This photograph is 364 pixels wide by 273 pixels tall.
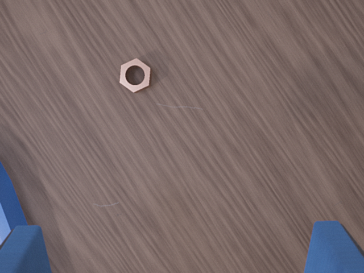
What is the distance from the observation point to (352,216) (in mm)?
185

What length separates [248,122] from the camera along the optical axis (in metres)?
0.185

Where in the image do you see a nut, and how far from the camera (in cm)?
[127,71], 18.2 cm

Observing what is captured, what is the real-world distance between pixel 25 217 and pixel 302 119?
17.2cm

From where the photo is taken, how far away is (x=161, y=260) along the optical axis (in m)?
0.193

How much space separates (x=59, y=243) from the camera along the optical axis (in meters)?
0.197

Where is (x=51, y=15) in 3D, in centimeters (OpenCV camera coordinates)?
(-7.5, -6.9, 18.9)

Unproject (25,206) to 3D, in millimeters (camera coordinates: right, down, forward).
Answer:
(-93, 42, 197)

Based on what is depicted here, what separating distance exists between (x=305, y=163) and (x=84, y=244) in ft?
0.449

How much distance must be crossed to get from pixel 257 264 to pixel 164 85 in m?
0.116

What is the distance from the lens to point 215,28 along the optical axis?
183mm

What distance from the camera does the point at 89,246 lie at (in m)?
0.196

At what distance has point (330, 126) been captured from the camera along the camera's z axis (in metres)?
0.183

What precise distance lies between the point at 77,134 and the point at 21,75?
0.048m

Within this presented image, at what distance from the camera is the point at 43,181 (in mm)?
195
